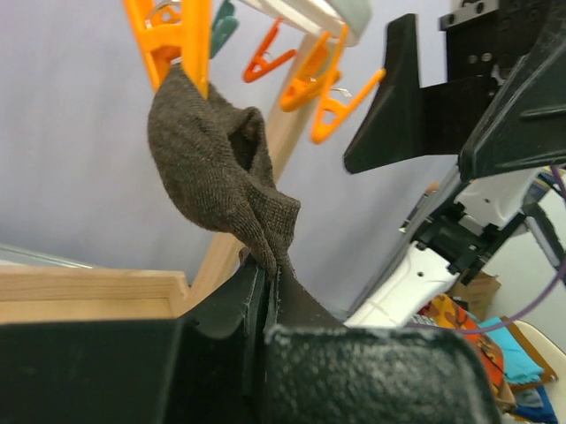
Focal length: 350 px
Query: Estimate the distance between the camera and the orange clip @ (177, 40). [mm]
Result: 119 millimetres
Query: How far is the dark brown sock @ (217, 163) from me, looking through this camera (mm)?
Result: 94 millimetres
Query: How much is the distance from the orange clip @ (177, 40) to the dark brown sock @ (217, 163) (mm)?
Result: 56 millimetres
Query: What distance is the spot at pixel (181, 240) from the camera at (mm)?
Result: 629 millimetres
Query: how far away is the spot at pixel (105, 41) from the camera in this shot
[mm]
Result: 458 millimetres
